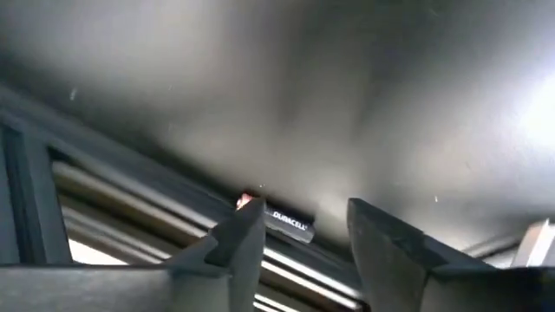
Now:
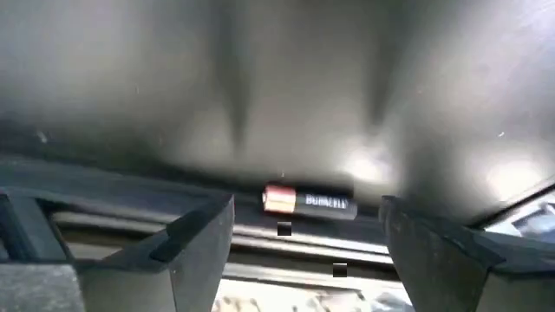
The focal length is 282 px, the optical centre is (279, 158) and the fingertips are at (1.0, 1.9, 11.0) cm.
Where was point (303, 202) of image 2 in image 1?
[270, 215]
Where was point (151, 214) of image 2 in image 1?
[138, 188]
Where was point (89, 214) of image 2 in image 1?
[86, 173]
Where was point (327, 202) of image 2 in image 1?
[290, 221]
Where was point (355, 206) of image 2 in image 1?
[313, 233]
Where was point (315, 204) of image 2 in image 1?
[279, 219]
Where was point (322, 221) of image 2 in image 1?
[280, 239]
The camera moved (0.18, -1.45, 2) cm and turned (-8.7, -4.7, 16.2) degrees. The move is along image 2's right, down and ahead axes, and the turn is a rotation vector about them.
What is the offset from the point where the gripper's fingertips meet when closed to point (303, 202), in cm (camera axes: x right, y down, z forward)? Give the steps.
Same point in image 1: (270, 215)
Lens distortion: small
With the camera's turn undone = (270, 215) rotated by (8.7, 4.7, -16.2) degrees = (303, 169)
Disparity in y = 169 - 202 = -33 px
Pixels from centre = 169 - 158 = 11 px
Depth = (focal length * move down - pixels from centre * move ahead) / disparity = (282 * (-1.45) - 11 * 2) / (-33) = (-408.9 - 22) / (-33) = -430.9 / (-33) = 13.1 cm
Right of the camera = (x - centre x) * depth / focal length = (303 - 279) * 13.1 / 282 = 1.1 cm
Down from the camera = (y - centre y) * depth / focal length = (202 - 158) * 13.1 / 282 = 2.0 cm
From the fingertips = (right, down, depth) - fingertips = (1.1, 2.0, 13.1) - (1.0, 1.9, 11.0) = (0.1, 0.1, 2.1) cm
Between the fingers? no
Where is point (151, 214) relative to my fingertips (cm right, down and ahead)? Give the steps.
Same point in image 1: (138, 188)
Lens distortion: small
With the camera's turn undone = (138, 188) rotated by (8.7, 4.7, -16.2) degrees = (175, 178)
Disparity in y = 178 - 214 = -36 px
Pixels from centre = 178 - 158 = 20 px
Depth = (focal length * move down - pixels from centre * move ahead) / disparity = (282 * (-1.45) - 20 * 2) / (-36) = (-408.9 - 40) / (-36) = -448.9 / (-36) = 12.5 cm
Right of the camera = (x - centre x) * depth / focal length = (151 - 279) * 12.5 / 282 = -5.7 cm
Down from the camera = (y - centre y) * depth / focal length = (214 - 158) * 12.5 / 282 = 2.5 cm
From the fingertips = (right, down, depth) - fingertips = (-5.7, 2.5, 12.5) - (1.0, 1.9, 11.0) = (-6.7, 0.6, 1.5) cm
Between the fingers? no
